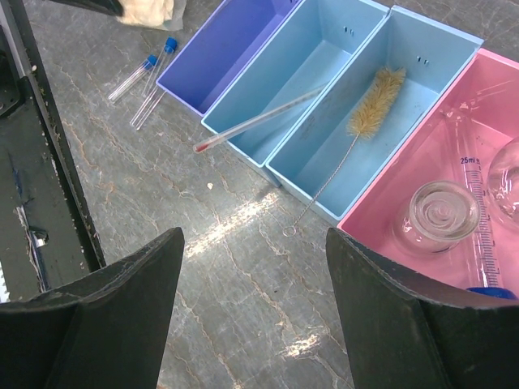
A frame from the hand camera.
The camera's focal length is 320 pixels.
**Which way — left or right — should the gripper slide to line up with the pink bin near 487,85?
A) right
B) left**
A)

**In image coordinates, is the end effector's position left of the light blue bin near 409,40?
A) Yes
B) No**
A)

